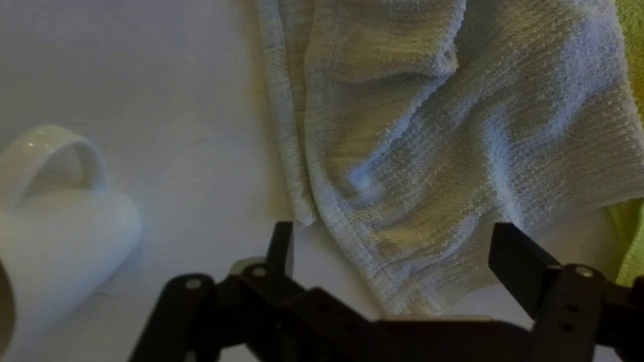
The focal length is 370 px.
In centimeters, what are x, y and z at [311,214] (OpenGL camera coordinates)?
(-0.8, -2.1, -24.0)

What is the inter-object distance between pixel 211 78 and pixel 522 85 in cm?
18.1

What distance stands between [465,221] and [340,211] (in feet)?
0.252

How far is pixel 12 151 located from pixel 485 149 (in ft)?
0.772

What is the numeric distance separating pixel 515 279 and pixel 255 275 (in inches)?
3.82

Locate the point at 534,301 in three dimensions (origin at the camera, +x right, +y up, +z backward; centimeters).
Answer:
(7.3, -4.2, -12.8)

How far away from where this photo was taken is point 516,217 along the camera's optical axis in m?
0.229

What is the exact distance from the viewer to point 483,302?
0.806ft

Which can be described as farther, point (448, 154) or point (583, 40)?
point (448, 154)

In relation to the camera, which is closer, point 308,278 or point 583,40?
point 583,40

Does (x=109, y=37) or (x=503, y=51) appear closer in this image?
(x=503, y=51)

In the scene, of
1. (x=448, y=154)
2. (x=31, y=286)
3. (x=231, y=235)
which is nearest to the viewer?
(x=31, y=286)

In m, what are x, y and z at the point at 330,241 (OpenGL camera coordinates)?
(0.004, -0.039, -0.246)

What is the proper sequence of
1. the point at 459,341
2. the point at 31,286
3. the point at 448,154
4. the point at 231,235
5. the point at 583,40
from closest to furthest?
the point at 459,341
the point at 31,286
the point at 583,40
the point at 448,154
the point at 231,235

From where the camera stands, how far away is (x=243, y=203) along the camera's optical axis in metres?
0.244

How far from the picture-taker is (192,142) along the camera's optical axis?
240 mm

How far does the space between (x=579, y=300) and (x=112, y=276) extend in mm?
273

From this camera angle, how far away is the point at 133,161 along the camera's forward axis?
0.245m

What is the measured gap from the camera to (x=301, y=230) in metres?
0.246

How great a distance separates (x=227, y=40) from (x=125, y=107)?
0.080m

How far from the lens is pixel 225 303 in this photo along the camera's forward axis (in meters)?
0.109

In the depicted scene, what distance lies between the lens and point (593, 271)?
116 millimetres

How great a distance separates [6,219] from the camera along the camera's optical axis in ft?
0.507
